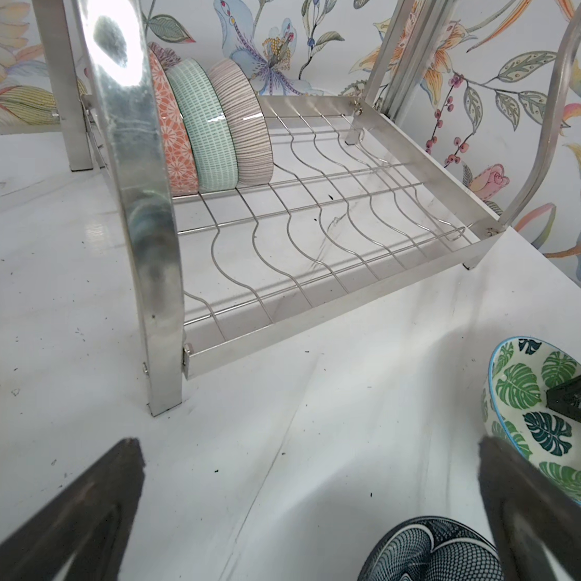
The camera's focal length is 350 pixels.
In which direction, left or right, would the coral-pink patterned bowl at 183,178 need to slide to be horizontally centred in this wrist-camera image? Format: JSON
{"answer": "right"}
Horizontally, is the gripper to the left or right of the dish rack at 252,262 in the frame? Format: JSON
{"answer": "right"}
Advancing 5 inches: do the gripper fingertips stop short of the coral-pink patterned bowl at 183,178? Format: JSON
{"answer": true}
